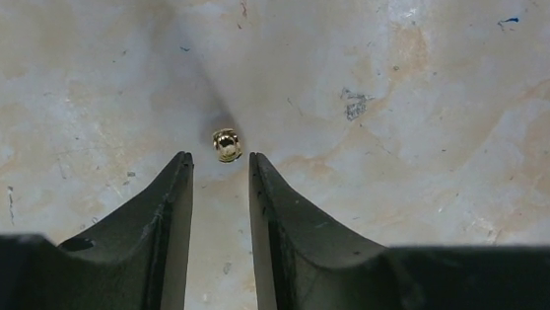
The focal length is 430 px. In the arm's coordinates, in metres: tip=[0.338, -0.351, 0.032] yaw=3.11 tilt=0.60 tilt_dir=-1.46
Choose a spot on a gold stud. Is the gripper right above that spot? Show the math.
Gold stud: at (226, 138)
Where the gripper would land: (223, 148)
Offset right in the image ≈ 0.001 m
Offset up in the image ≈ 0.004 m
Image right, in the arm's axes = (cos(yaw), sin(yaw)) = (cos(3.11), sin(3.11)) = (-1.000, 0.032)
Image up, in the arm's axes = (-sin(yaw), cos(yaw)) = (-0.032, -1.000)
Move = offset right × image right + offset up × image up = 0.001 × (-1.000, 0.032) + 0.004 × (-0.032, -1.000) = (-0.001, -0.004) m
Target = tip + move = (0.338, -0.351) + (-0.001, -0.004) = (0.337, -0.355) m
Distance to move = √((-0.001)² + (-0.004)²) = 0.004 m
Lined up (within 0.02 m)? 0.004 < 0.02, so yes
